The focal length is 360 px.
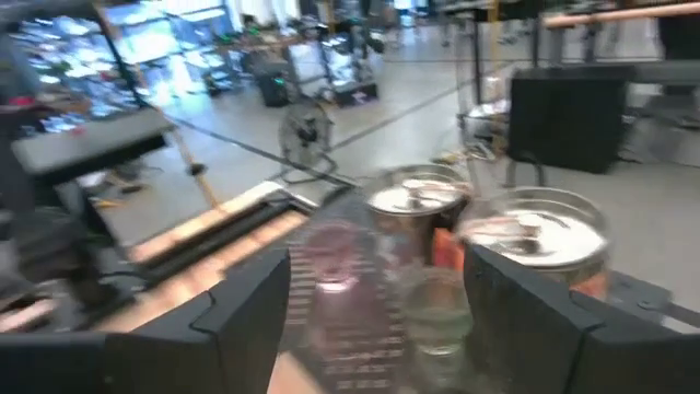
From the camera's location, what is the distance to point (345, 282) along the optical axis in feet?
0.801

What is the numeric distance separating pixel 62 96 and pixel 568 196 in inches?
163.99

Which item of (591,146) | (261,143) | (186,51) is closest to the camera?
(591,146)

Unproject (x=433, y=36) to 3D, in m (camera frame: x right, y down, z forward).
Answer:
(1.343, -2.548, 5.509)

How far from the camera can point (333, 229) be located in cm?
23.8

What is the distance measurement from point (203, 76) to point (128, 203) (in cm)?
275.0

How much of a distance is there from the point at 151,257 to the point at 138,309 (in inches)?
4.83

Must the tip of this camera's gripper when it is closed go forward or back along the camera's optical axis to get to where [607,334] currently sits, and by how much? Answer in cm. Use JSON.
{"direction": "back", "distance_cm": 5.1}

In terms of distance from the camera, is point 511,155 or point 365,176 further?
point 365,176

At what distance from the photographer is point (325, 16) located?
439.7 cm

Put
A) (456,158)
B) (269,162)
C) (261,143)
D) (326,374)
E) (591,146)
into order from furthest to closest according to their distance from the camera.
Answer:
(261,143), (269,162), (456,158), (591,146), (326,374)

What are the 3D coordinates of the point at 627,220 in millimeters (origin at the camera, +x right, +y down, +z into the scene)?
(1320, 96, 1656)

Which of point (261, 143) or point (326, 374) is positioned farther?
point (261, 143)

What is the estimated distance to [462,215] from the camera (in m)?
0.237

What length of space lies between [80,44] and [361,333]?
4187mm

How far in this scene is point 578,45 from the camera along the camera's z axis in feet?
8.549

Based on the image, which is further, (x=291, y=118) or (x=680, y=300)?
(x=291, y=118)

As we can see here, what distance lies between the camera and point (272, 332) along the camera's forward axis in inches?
3.38

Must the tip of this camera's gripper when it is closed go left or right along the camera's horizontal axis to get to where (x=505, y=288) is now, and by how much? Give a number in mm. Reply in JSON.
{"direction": "right", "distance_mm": 27}

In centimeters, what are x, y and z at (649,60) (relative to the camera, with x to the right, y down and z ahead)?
(174.8, -80.7, 203.4)

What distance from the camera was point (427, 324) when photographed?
173 millimetres

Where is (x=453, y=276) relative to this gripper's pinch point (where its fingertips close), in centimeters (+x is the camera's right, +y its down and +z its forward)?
(4.5, 2.2, 7.7)

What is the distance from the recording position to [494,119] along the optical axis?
2.694 m

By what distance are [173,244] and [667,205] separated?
2139mm

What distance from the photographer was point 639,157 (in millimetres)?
2070

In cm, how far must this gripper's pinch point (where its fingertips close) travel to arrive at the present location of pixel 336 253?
12.2

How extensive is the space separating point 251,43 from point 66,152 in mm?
4534
